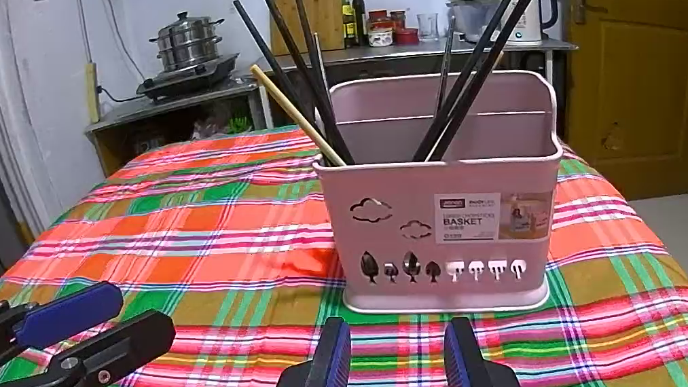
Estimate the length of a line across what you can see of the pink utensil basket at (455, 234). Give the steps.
True span: about 13.4 cm
Opposite edges: (325, 198), (555, 188)
Span in pixels = sqrt((555 - 325)^2 + (198 - 188)^2) = 230 px
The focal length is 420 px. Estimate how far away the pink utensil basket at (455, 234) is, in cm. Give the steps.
Distance = focal length * true span / span in pixels = 420 * 13.4 / 230 = 24.5 cm
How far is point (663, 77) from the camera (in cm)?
141.3
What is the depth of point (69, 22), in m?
1.05
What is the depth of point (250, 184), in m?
0.47
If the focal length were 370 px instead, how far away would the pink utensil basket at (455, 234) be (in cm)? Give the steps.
Distance = focal length * true span / span in pixels = 370 * 13.4 / 230 = 21.6 cm
